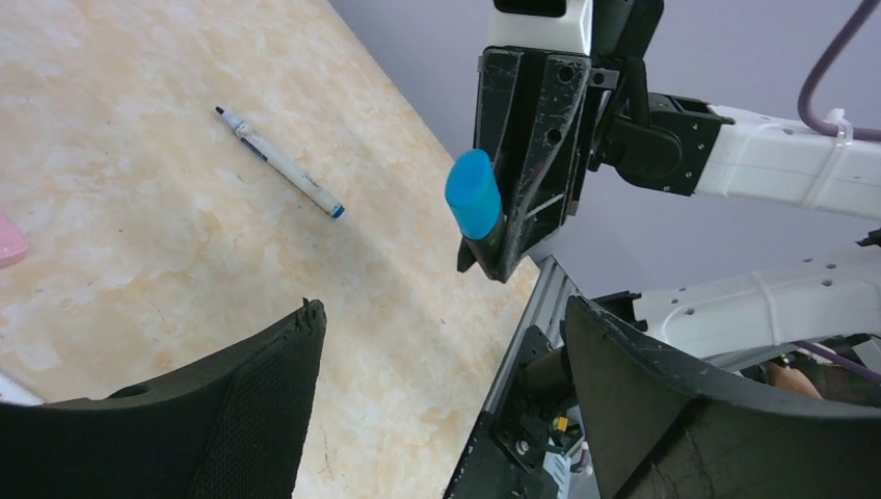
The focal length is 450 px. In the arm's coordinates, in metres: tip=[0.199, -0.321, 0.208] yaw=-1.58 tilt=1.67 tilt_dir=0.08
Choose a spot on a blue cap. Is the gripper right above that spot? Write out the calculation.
Blue cap: pixel (472, 187)
Spot straight below the gripper: (207, 476)
Error right in the picture ~ -0.004 m
Error up in the picture ~ 0.045 m
Picture right, in the arm's axes = (cos(yaw), sin(yaw)) = (cos(-1.58), sin(-1.58)) = (-0.009, -1.000)
Picture up, in the arm's axes = (-sin(yaw), cos(yaw)) = (1.000, -0.009)
Move = error right * picture right + error up * picture up = -0.004 * (-0.009, -1.000) + 0.045 * (1.000, -0.009) = (0.045, 0.004) m
Goal = tip + move = (0.199, -0.321) + (0.045, 0.004) = (0.244, -0.317) m
Length of the move = sqrt(0.045**2 + 0.004**2) = 0.045 m
Lined up (within 0.02 m)? 0.045 >= 0.02, so no
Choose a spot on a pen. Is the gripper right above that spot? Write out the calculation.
Pen: pixel (251, 139)
Spot straight below the gripper: (207, 476)
Error right in the picture ~ -0.073 m, ignoring height (the point only appears right of the landing spot because of the viewpoint)
Error up in the picture ~ 0.258 m
Picture right, in the arm's axes = (cos(yaw), sin(yaw)) = (cos(-1.58), sin(-1.58)) = (-0.009, -1.000)
Picture up, in the arm's axes = (-sin(yaw), cos(yaw)) = (1.000, -0.009)
Move = error right * picture right + error up * picture up = -0.073 * (-0.009, -1.000) + 0.258 * (1.000, -0.009) = (0.259, 0.071) m
Goal = tip + move = (0.199, -0.321) + (0.259, 0.071) = (0.458, -0.250) m
Length of the move = sqrt(0.259**2 + 0.071**2) = 0.269 m
Lined up (within 0.02 m)? 0.269 >= 0.02, so no
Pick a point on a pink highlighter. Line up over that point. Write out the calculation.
Pink highlighter: pixel (14, 244)
Spot straight below the gripper: (207, 476)
Error right in the picture ~ -0.138 m
Error up in the picture ~ 0.073 m
Picture right, in the arm's axes = (cos(yaw), sin(yaw)) = (cos(-1.58), sin(-1.58)) = (-0.009, -1.000)
Picture up, in the arm's axes = (-sin(yaw), cos(yaw)) = (1.000, -0.009)
Move = error right * picture right + error up * picture up = -0.138 * (-0.009, -1.000) + 0.073 * (1.000, -0.009) = (0.074, 0.137) m
Goal = tip + move = (0.199, -0.321) + (0.074, 0.137) = (0.273, -0.184) m
Length of the move = sqrt(0.074**2 + 0.137**2) = 0.156 m
Lined up to begin with (within 0.02 m)? 0.156 >= 0.02, so no
